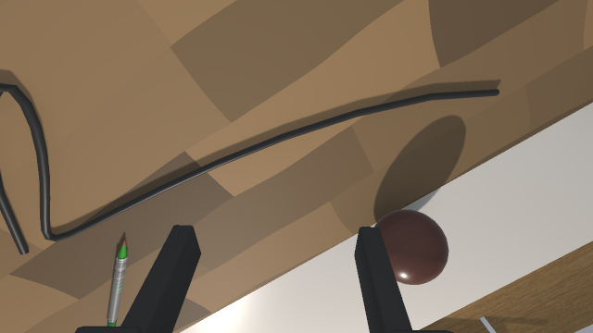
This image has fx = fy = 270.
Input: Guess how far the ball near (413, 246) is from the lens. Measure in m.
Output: approx. 0.219 metres
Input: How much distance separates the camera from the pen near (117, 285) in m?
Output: approx. 0.240 metres
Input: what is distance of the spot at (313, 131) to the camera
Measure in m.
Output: approx. 0.203 metres
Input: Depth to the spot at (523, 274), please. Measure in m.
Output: approx. 0.412 metres
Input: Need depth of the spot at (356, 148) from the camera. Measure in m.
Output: approx. 0.220 metres
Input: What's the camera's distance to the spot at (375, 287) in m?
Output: approx. 0.098 metres
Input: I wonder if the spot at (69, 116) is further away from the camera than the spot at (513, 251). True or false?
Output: false
